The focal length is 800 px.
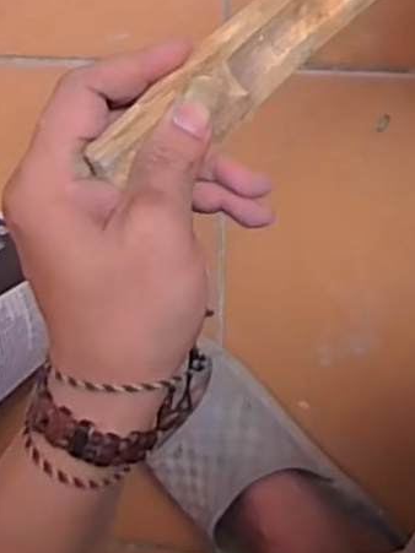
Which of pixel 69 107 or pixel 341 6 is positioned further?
pixel 341 6

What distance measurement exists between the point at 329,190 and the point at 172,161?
34.5 cm

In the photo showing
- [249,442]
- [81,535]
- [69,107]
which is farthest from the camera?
[249,442]

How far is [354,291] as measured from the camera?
625 mm

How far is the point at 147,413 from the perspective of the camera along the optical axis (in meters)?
0.283

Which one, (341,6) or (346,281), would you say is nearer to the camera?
(341,6)

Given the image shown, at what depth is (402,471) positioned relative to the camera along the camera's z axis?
0.657 meters

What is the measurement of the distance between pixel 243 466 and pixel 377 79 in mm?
301

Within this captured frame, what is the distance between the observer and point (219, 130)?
0.301m

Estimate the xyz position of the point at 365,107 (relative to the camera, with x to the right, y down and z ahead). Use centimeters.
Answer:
(11.7, -12.5, 57.5)

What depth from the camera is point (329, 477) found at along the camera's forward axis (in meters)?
0.659

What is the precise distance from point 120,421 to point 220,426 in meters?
0.367

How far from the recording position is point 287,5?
304 mm

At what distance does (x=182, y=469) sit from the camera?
0.648 m

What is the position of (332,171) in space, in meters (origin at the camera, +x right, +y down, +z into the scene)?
(0.094, -0.079, 0.597)

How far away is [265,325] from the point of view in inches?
25.40

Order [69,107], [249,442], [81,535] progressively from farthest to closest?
1. [249,442]
2. [81,535]
3. [69,107]

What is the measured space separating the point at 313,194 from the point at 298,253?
0.048 meters

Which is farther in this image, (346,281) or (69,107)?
(346,281)

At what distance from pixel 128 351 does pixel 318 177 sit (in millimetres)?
366

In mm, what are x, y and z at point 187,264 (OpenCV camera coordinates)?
(-6, -4, 263)

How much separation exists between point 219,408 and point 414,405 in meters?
0.153

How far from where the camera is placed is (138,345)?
0.263m
